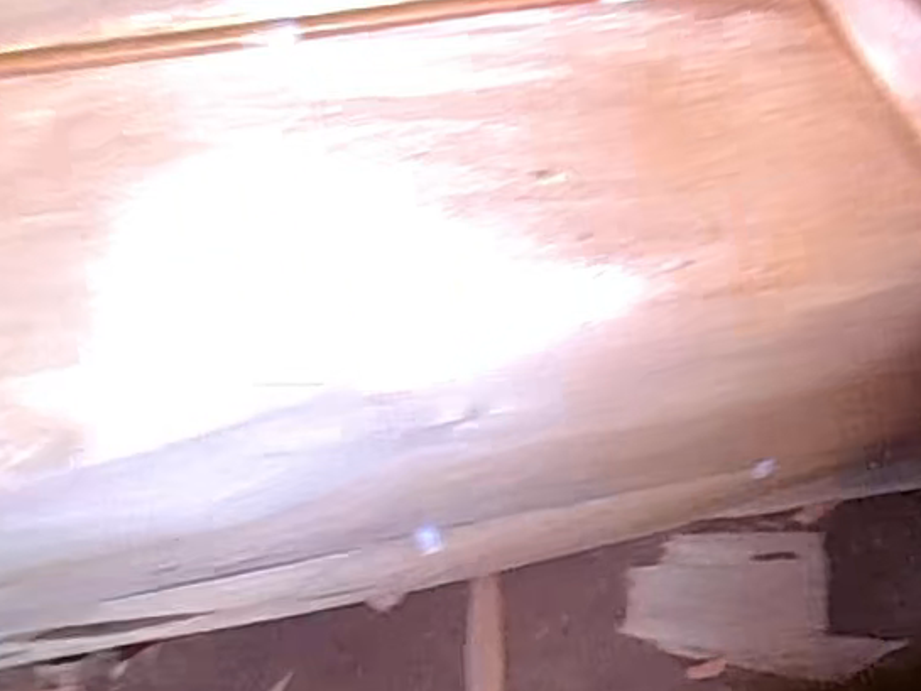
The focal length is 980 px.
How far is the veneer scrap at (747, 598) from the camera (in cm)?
106.9
